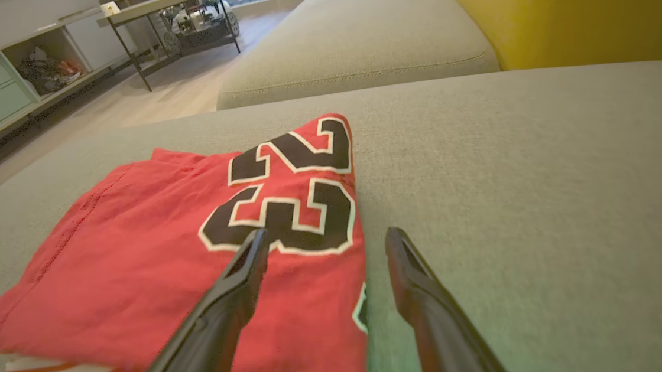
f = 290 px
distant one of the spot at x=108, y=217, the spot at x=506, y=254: The spot at x=108, y=217
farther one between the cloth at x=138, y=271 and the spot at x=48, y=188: The spot at x=48, y=188
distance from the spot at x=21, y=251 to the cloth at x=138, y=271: 0.196 m
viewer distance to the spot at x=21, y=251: 0.237 m
